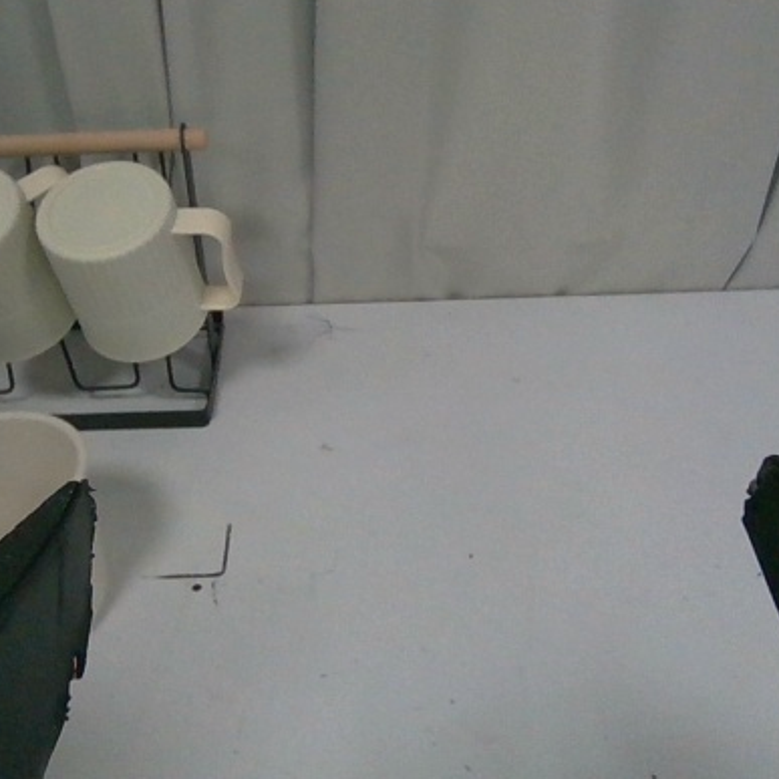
(1) Is the cup at (113, 234) inside 200 millimeters of the manipulator's finger tips? (yes/no)
Solution: No.
